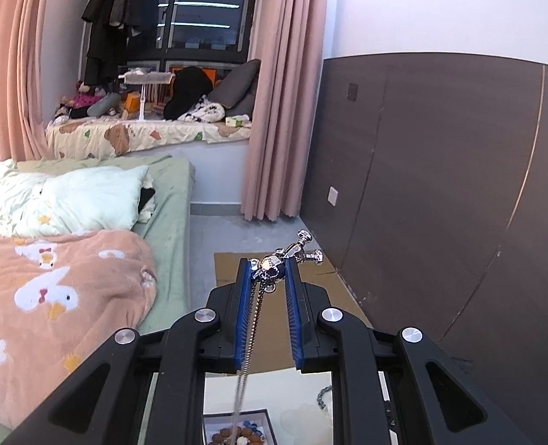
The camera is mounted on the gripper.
What is the distance between pixel [181, 47] and the silver pendant at [273, 267], measured point to point, in metres?
2.71 metres.
What is the distance between pixel [351, 98] and pixel [99, 157], measured point to point, in metres?
1.63 metres.
What is the distance between pixel [430, 190] and pixel [264, 313], measured point to point, in metres?
0.88 metres.
What is the distance between pixel [345, 226] and pixel [169, 89], measured point to point, in metres?
1.89 metres.
